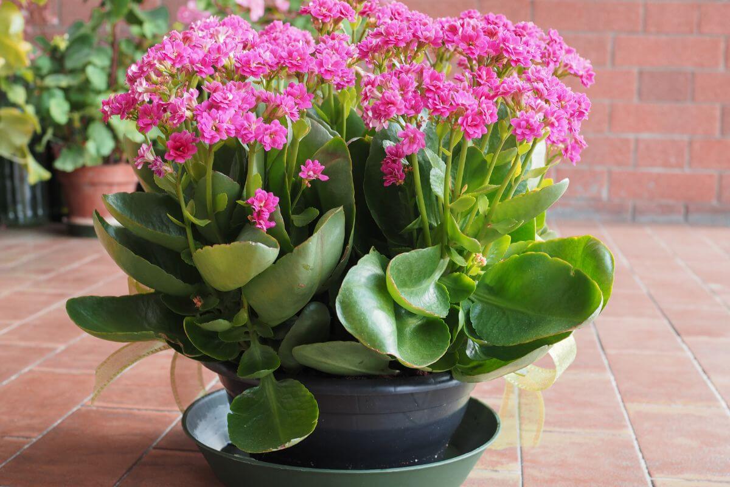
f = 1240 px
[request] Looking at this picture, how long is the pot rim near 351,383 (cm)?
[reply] 18.3
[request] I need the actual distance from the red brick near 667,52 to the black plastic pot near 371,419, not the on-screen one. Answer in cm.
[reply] 179.8
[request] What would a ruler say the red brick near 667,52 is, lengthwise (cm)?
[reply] 21.5
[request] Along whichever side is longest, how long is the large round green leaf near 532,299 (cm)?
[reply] 9.1
